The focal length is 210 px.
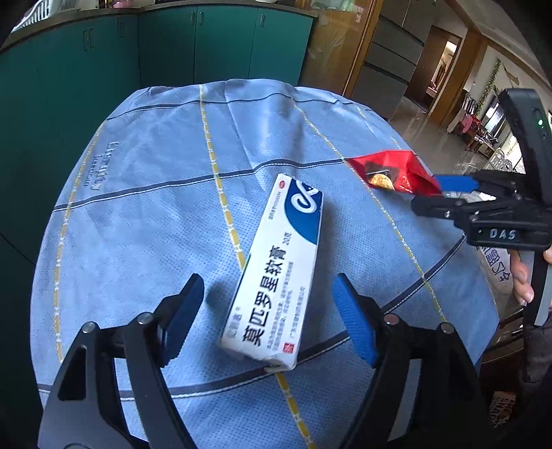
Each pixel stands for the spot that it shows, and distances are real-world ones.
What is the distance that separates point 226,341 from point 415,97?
5.622m

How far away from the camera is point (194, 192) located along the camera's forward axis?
176 millimetres

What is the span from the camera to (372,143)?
0.288 m

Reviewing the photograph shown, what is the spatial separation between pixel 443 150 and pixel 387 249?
111.27 inches

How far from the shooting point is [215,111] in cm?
26.4

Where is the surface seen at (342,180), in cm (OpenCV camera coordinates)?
(8.2, -4.6, 21.7)

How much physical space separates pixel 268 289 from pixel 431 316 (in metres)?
0.158

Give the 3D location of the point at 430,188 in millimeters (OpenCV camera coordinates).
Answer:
(152, -31, 152)

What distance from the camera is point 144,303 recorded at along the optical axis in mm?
114

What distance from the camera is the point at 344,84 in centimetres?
99.1

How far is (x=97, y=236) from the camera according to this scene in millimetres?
132

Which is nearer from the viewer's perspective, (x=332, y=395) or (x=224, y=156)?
(x=332, y=395)

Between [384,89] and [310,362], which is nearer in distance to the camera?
[310,362]

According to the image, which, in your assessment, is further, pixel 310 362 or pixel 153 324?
pixel 310 362

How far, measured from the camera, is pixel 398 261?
165mm

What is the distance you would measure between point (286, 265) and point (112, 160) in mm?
217

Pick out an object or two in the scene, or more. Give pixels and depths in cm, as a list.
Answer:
- pale blue checked cloth (155, 207): 15.9 cm
- long white-and-blue cardboard box (276, 276): 12.1 cm

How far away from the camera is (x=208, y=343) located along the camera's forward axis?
0.108 metres
